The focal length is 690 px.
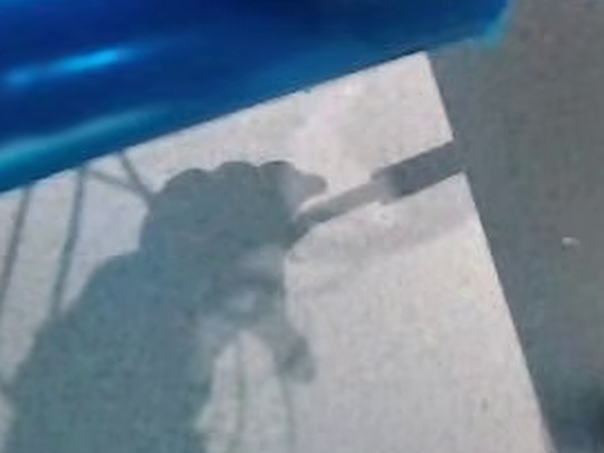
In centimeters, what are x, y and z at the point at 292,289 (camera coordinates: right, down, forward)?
(-0.6, 3.8, 44.9)

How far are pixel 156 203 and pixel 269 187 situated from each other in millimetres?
68

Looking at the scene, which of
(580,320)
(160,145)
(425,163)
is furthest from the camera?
(580,320)

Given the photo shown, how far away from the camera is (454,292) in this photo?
0.490 m

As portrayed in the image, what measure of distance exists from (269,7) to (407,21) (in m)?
0.030

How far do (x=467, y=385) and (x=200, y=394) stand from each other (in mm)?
185

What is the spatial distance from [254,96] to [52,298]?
303mm

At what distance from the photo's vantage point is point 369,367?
1.531 feet

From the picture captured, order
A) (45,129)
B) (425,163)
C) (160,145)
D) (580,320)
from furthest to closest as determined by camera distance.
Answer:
(580,320)
(425,163)
(160,145)
(45,129)

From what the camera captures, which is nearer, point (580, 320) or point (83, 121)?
point (83, 121)

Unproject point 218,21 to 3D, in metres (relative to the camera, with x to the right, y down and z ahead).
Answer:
(-0.014, -0.036, 0.119)

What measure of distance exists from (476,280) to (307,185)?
0.146 meters

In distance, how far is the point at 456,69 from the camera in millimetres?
493

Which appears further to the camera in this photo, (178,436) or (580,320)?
(580,320)

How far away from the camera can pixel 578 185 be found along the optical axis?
0.531 meters

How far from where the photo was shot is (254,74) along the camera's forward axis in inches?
4.95

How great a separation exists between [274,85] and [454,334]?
38.9cm

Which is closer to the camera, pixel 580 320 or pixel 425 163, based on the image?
pixel 425 163

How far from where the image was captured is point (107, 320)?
411mm

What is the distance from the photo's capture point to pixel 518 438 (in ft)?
1.661

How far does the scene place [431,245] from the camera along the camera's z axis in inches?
19.04

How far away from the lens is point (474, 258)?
49.6cm

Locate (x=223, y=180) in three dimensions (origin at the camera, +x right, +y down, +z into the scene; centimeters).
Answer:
(-4.7, -2.9, 43.3)
